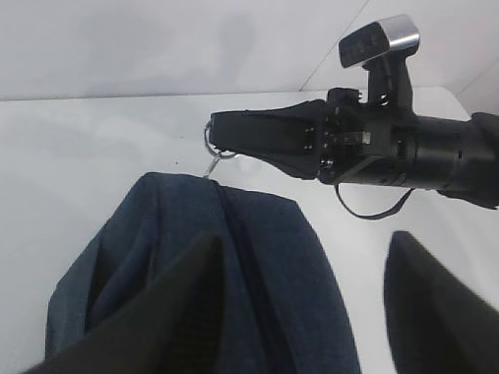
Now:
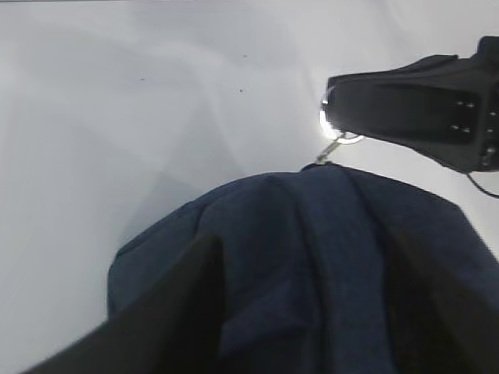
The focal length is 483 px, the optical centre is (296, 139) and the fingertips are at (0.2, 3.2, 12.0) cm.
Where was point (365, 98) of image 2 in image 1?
[236, 125]
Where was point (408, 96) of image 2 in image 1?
[270, 124]
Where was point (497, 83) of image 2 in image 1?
[331, 112]
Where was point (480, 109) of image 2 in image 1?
[317, 130]
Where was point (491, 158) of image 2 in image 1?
[331, 168]
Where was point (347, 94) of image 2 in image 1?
[224, 123]
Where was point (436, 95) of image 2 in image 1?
[291, 125]
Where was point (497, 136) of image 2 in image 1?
[331, 149]
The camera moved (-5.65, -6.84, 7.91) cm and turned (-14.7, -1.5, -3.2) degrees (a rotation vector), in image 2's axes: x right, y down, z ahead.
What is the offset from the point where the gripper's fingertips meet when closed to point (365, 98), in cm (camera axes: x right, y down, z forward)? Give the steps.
In image 1: (236, 125)
Lens distortion: small
Without the rotation = (236, 125) rotated by (14.7, 1.5, 3.2) degrees = (251, -6)
Parallax in x = 251 - 365 = -114 px
Pixels from centre = 251 - 296 = -45 px
Depth = (focal length · move right - pixels from centre · move ahead) / parallax = (483 · (-5.65) - (-45) · 7.91) / (-114) = (-2728.95 - (-355.95)) / (-114) = -2373 / (-114) = 20.8 cm
Right of the camera = (x - centre x) · depth / focal length = (365 - 296) · 20.8 / 483 = 3.0 cm
Down from the camera = (y - centre y) · depth / focal length = (98 - 139) · 20.8 / 483 = -1.8 cm
From the fingertips = (right, down, depth) - fingertips = (3.0, -1.8, 20.8) - (0.2, 3.2, 12.0) = (2.8, -5.0, 8.8) cm
If I closed now, would that point be between the fingertips? no
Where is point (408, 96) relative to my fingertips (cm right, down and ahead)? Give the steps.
In image 1: (270, 124)
Lens distortion: small
Without the rotation = (270, 124) rotated by (14.7, 1.5, 3.2) degrees = (286, -5)
Parallax in x = 286 - 408 = -122 px
Pixels from centre = 286 - 296 = -10 px
Depth = (focal length · move right - pixels from centre · move ahead) / parallax = (483 · (-5.65) - (-10) · 7.91) / (-122) = (-2728.95 - (-79.1)) / (-122) = -2649.85 / (-122) = 21.7 cm
Right of the camera = (x - centre x) · depth / focal length = (408 - 296) · 21.7 / 483 = 5.0 cm
Down from the camera = (y - centre y) · depth / focal length = (96 - 139) · 21.7 / 483 = -1.9 cm
From the fingertips = (right, down, depth) - fingertips = (5.0, -1.9, 21.7) - (0.2, 3.2, 12.0) = (4.8, -5.1, 9.7) cm
If I closed now, would that point be between the fingertips? no
